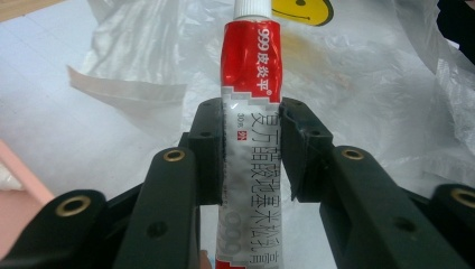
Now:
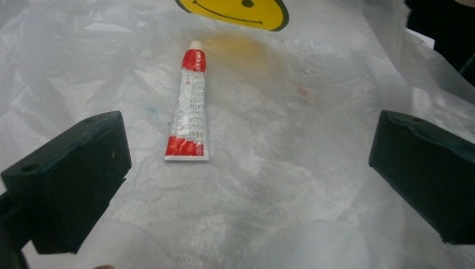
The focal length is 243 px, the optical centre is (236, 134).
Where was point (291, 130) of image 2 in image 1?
[329, 105]
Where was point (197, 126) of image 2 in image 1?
hidden
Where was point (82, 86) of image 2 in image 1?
[169, 64]
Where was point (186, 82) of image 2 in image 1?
hidden
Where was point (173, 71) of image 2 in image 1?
hidden
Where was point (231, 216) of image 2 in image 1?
hidden
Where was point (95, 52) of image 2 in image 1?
[176, 40]
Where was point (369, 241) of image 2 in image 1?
hidden
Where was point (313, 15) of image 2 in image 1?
[349, 17]
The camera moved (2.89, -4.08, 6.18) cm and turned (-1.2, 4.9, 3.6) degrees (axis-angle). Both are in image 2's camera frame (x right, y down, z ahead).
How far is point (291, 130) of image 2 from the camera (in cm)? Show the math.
Match in image 1: (329, 105)
Lens distortion: small
Without the rotation = (329, 105) rotated by (1.2, -4.9, -3.6) degrees = (304, 96)
Shift in y = 96 - 130 = -34 px
Pixels from centre = 96 - 134 = -38 px
Depth = (focal length * move down - pixels from centre * move ahead) / shift = (243 * (-4.08) - (-38) * 6.18) / (-34) = (-991.44 - (-234.84)) / (-34) = -756.6 / (-34) = 22.3 cm
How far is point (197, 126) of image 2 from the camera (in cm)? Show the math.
Match in image 1: hidden, so can't triangulate
Estimated depth: about 20.1 cm
